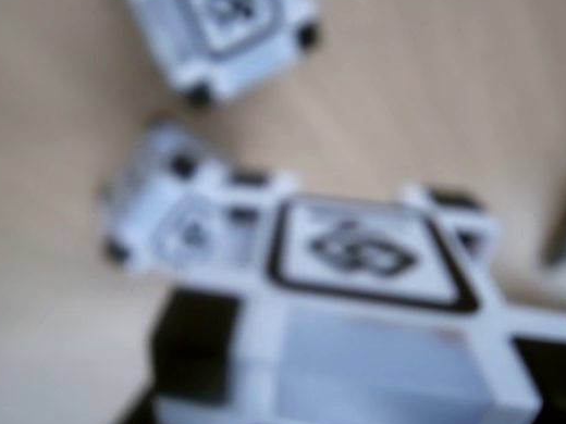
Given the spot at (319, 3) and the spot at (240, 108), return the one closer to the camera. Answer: The spot at (319, 3).
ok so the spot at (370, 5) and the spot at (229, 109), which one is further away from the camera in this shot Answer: The spot at (229, 109).
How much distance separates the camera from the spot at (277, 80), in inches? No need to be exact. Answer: Around 6 in.
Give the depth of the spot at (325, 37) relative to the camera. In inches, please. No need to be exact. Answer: Around 6 in.
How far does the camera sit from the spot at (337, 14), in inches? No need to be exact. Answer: Around 6 in.
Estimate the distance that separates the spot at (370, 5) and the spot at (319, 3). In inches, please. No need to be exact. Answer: Around 1 in.
